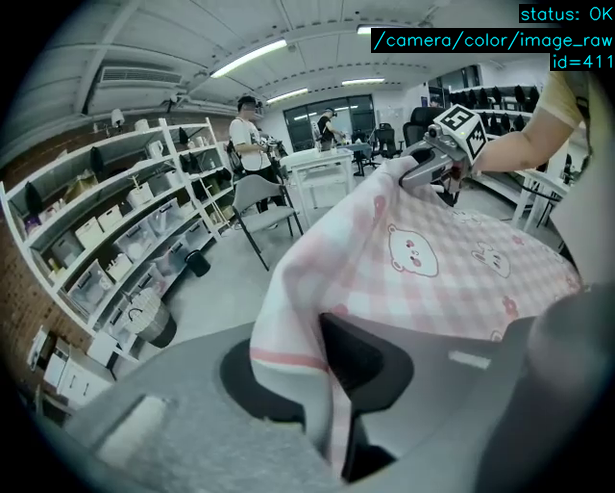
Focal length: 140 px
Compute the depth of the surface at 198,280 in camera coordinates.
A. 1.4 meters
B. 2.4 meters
A
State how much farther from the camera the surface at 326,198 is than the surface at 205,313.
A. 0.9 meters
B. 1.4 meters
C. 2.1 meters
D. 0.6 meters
B
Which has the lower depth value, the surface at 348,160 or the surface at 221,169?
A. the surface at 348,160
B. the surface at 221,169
A
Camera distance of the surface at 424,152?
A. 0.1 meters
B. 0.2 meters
B
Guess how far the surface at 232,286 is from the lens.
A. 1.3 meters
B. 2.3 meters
A
